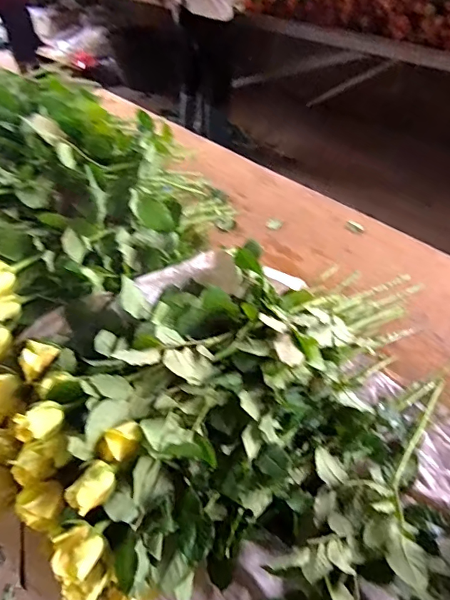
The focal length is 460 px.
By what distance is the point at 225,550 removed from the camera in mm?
544

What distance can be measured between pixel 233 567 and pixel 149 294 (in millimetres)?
377

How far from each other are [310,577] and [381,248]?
0.725 m

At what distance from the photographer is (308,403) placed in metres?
0.613

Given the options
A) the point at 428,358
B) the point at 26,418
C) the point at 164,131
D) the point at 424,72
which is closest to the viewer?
the point at 26,418

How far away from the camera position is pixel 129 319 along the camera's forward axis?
613 mm

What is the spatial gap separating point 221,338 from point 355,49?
2320 mm

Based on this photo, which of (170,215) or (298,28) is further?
(298,28)

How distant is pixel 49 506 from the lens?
0.466 meters

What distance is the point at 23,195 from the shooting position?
64.3cm

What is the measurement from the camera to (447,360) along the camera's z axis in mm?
799

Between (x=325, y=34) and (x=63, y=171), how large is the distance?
224.5 centimetres

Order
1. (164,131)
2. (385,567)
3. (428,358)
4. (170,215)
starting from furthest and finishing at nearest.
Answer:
(164,131) > (428,358) > (170,215) > (385,567)

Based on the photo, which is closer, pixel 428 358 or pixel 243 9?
pixel 428 358

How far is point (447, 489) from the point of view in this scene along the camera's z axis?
2.056 feet

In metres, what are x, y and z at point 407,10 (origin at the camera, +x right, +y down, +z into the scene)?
(0.806, -1.263, 2.085)

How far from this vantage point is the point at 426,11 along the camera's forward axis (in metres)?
2.020

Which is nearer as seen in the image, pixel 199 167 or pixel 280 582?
pixel 280 582

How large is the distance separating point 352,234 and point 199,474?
0.736 m

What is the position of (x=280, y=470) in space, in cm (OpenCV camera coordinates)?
(7.1, 21.9, 57.2)

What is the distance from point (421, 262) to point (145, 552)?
79.7 centimetres

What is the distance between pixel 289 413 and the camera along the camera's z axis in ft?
1.945

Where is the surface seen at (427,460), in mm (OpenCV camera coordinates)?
(295, 235, 645)
